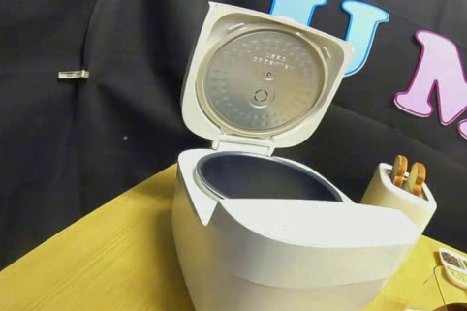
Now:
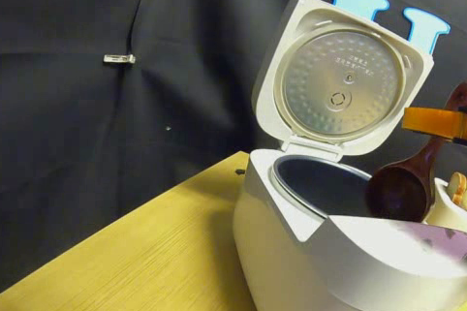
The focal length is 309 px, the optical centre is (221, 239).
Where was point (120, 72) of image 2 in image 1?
[75, 87]
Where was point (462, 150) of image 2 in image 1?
[410, 134]
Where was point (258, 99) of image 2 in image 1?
[183, 103]
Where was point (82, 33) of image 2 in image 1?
[36, 53]
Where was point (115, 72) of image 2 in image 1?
[70, 87]
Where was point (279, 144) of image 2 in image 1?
[209, 143]
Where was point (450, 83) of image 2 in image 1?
[390, 70]
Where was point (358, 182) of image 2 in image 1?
[289, 172]
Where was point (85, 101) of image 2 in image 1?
[43, 117]
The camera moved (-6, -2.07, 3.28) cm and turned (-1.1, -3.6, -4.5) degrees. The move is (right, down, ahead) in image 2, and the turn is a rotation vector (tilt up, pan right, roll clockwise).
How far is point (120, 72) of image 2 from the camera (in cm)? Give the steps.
In image 1: (75, 87)
Lens distortion: too large to triangulate
Depth by eye ≈ 72.6 cm
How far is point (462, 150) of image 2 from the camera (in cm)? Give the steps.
In image 1: (410, 134)
Lens distortion: too large to triangulate
Depth by eye ≈ 57.3 cm
